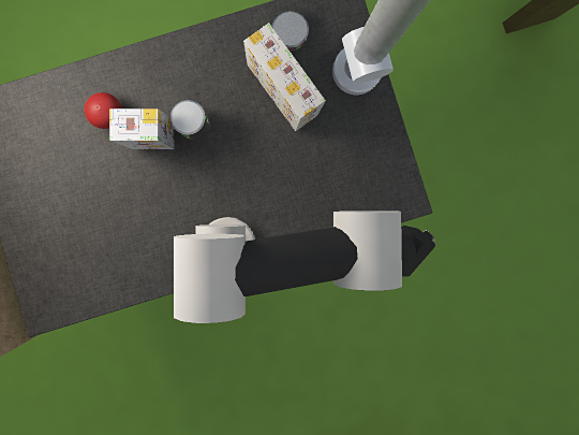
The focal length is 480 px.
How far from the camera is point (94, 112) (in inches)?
39.92

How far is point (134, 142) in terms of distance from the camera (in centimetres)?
96.1

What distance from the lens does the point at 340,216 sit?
26.96 inches

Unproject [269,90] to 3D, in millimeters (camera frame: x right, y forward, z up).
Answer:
(-45, 1050, 282)

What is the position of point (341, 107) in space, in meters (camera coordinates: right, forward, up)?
(0.120, 1.111, 0.256)

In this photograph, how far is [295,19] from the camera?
1064 millimetres

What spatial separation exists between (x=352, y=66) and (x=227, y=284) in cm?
56.5

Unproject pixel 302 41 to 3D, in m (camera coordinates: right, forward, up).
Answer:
(0.030, 1.069, 0.400)

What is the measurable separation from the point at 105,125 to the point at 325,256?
64.6 cm

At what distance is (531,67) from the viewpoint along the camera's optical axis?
2077mm

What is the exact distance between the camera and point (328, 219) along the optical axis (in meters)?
1.12

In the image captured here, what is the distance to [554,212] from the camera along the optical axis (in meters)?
2.10

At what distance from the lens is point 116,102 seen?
40.76 inches

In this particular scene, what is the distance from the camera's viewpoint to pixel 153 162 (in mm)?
1096
